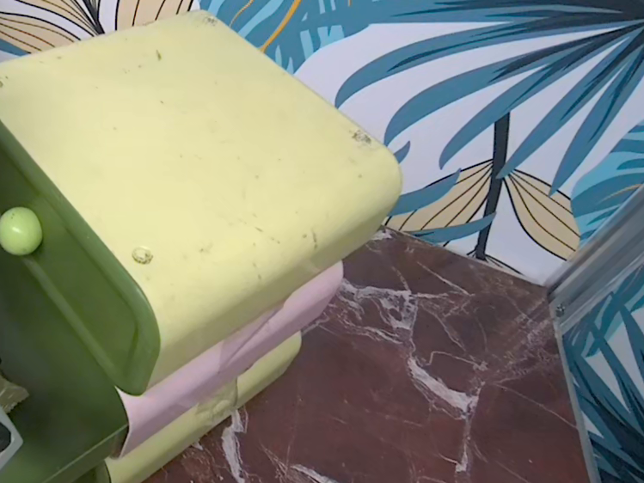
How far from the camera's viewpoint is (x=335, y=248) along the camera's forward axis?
1.122ft

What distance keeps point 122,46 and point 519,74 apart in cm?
43.5

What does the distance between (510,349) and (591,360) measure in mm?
121

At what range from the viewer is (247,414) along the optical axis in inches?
19.20

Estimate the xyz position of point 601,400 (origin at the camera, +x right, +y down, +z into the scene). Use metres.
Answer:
(0.262, 0.152, 0.717)

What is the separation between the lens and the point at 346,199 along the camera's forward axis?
33.6 centimetres

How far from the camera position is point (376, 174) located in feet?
1.17

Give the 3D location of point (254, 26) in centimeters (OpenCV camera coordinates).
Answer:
(-7.3, -21.1, 62.5)

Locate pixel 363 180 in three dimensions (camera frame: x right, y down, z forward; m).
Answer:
(0.019, -0.031, 0.350)

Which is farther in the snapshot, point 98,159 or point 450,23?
point 450,23

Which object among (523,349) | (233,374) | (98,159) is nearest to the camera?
(98,159)

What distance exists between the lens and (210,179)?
11.72 inches

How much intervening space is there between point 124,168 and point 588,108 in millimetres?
533

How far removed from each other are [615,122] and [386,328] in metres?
0.29

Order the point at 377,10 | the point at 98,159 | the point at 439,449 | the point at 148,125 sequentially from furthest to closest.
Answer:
the point at 377,10 > the point at 439,449 > the point at 148,125 > the point at 98,159

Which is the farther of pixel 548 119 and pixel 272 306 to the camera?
pixel 548 119

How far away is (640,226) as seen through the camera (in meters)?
0.73

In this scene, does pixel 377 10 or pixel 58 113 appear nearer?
pixel 58 113

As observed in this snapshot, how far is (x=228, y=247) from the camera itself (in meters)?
0.27

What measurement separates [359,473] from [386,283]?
219 millimetres

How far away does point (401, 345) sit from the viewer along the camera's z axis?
0.62 meters

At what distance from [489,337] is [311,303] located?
32.5 cm

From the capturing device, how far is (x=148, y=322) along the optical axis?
0.24 metres
